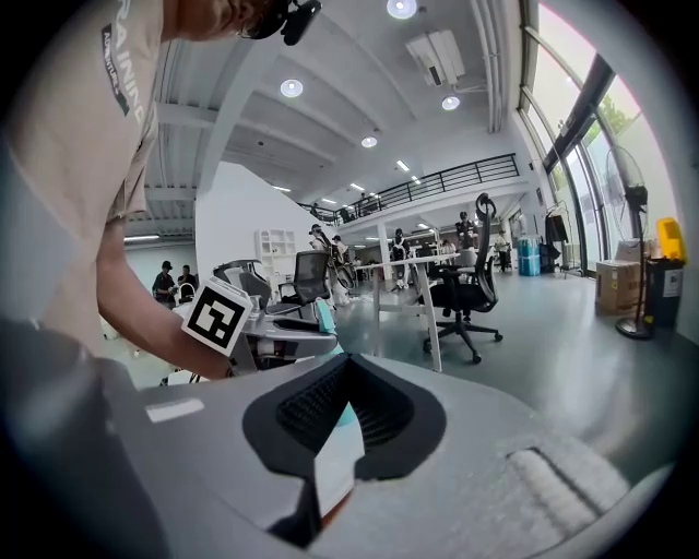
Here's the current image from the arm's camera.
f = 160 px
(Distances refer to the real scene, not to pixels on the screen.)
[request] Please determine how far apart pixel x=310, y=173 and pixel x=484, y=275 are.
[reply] About 30.3 ft
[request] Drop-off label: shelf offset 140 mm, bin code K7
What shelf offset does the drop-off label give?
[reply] The label gives a shelf offset of 140 mm.
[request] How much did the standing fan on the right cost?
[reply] Can't tell from the photo.
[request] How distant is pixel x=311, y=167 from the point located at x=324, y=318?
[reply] About 30.1 ft
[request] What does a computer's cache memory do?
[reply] Keeps frequently used data quickly accessible.
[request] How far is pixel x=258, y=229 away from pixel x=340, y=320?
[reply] About 9.4 ft
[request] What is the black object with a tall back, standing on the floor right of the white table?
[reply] An office chair.
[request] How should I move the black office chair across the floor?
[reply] Roll it gently on its casters.
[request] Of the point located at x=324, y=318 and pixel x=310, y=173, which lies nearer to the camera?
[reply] The point located at x=324, y=318
